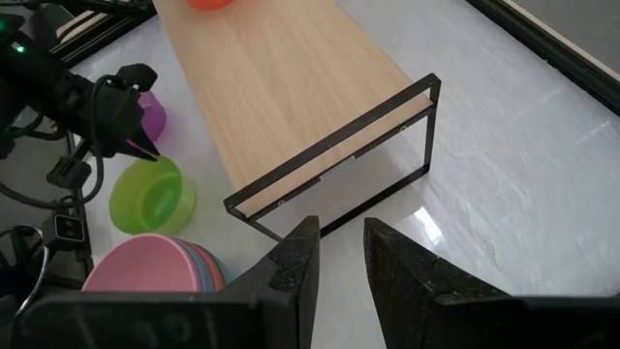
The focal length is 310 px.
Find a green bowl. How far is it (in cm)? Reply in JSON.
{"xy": [153, 193], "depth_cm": 50.4}
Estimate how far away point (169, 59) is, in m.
0.660
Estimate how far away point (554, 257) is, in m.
0.332
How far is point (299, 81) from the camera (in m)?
0.326
